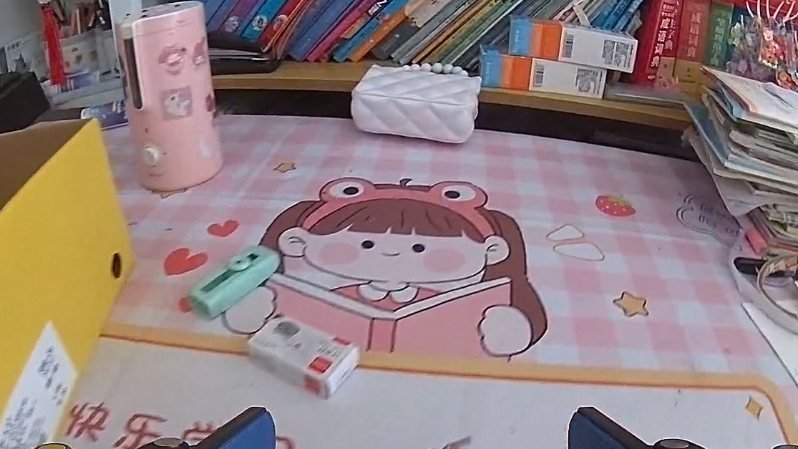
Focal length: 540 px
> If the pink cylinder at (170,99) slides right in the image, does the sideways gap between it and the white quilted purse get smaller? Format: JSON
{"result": "yes"}
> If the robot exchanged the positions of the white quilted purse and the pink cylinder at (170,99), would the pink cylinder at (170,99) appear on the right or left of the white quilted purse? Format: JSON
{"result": "right"}
